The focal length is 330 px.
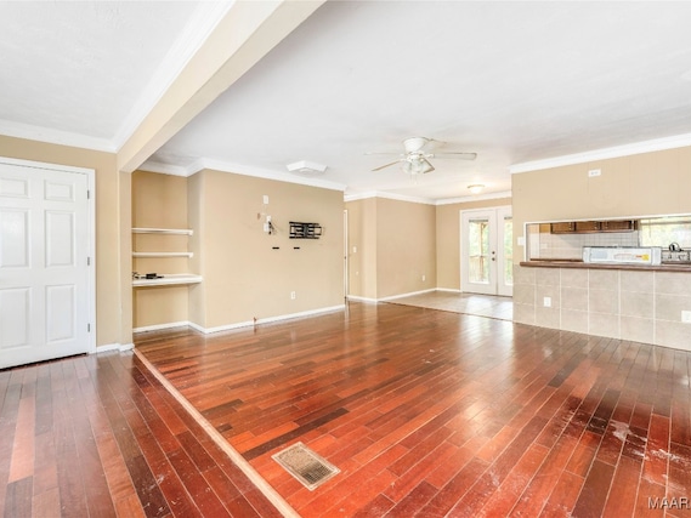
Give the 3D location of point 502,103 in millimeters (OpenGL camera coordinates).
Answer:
(1411, 1407, -3005)

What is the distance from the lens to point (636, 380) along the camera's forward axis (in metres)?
3.04

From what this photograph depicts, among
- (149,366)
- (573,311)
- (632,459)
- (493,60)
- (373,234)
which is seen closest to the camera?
(632,459)

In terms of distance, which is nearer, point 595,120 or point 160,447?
point 160,447

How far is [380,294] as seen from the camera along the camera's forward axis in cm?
743

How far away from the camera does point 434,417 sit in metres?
2.38

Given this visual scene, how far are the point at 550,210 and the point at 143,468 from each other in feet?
18.4

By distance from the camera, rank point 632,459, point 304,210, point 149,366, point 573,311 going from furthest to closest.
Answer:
point 304,210 → point 573,311 → point 149,366 → point 632,459

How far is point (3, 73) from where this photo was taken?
237cm

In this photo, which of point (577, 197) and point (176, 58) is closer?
point (176, 58)

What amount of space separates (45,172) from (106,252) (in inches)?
40.5

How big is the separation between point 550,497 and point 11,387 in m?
4.20

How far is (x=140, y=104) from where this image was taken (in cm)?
286

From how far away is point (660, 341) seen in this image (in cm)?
409

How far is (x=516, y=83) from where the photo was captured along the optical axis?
2648 mm

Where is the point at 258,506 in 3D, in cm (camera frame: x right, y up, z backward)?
(-42, -119, -157)

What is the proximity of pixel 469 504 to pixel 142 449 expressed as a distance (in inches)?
74.6

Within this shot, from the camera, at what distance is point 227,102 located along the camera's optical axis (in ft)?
9.47

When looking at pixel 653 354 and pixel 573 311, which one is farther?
pixel 573 311

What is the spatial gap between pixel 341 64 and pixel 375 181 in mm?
3951

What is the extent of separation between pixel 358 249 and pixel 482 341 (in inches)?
157

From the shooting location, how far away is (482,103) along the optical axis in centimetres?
300

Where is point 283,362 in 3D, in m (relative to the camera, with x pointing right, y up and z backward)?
(-0.67, -1.11, -3.53)
